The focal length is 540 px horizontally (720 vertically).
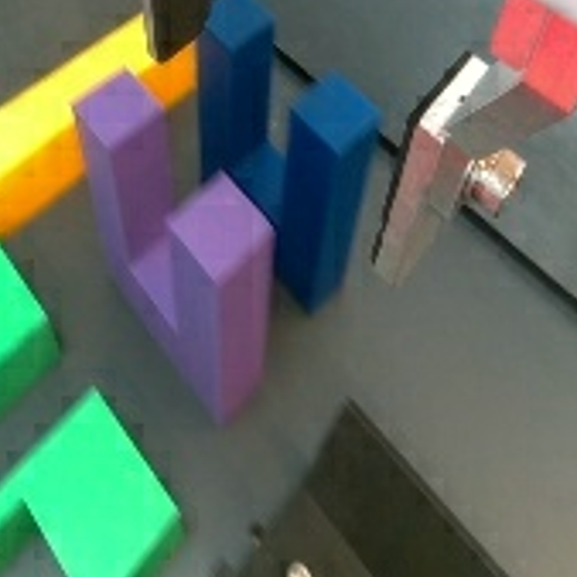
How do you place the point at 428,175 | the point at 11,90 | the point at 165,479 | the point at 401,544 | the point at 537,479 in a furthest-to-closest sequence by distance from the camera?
the point at 11,90
the point at 537,479
the point at 165,479
the point at 401,544
the point at 428,175

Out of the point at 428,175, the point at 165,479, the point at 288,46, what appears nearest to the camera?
the point at 428,175

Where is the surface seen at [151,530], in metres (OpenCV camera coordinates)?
(-0.057, 0.076, 0.224)

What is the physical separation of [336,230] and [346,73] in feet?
0.500

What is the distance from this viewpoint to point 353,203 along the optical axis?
10.53 inches

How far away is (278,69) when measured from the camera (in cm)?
40.1

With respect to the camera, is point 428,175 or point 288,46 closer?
point 428,175

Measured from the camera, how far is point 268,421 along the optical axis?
0.282 metres

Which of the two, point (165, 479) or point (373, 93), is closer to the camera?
point (165, 479)

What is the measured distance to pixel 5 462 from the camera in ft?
0.846

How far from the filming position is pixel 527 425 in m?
0.296

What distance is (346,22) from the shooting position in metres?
0.381

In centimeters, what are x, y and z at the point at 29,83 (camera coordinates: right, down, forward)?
(-18.5, -10.9, 35.9)

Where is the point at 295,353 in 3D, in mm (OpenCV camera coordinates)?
(3, 27, 301)

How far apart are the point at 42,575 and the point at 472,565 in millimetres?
186

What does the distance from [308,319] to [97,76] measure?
6.99 inches

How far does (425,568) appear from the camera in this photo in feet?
0.781

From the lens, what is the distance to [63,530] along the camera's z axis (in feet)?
0.721

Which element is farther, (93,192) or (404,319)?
(404,319)

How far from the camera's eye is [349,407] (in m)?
0.249

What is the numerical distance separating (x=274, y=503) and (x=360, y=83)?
9.04 inches

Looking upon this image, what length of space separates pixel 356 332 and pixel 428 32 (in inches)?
6.33

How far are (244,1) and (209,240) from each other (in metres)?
0.118
